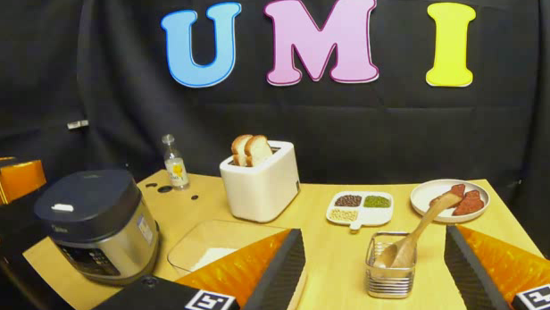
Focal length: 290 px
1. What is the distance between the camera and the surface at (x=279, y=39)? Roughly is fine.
86 centimetres from the camera.
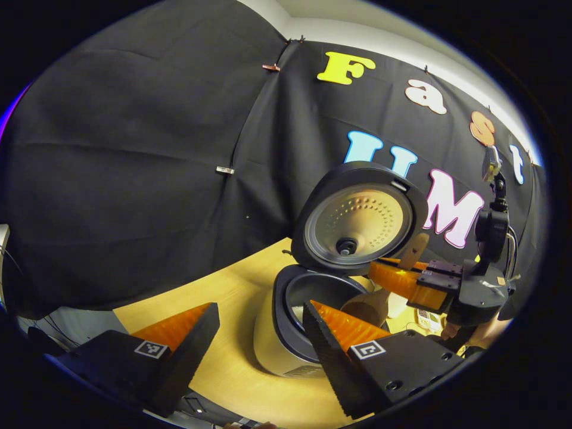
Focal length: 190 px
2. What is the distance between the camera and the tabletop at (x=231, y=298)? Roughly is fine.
37 centimetres from the camera.
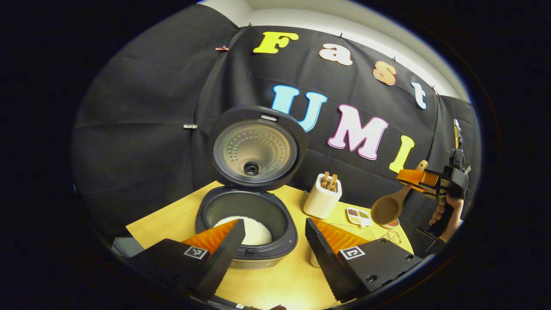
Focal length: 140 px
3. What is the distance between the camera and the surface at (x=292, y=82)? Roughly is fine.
73 centimetres from the camera.
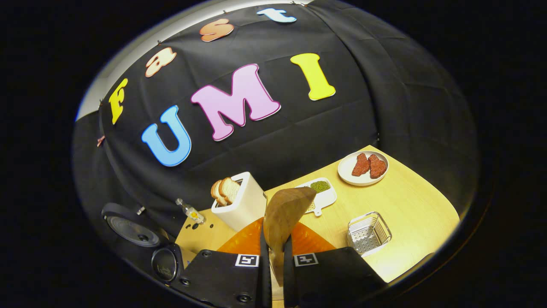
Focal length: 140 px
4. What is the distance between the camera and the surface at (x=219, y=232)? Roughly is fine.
50 centimetres from the camera.
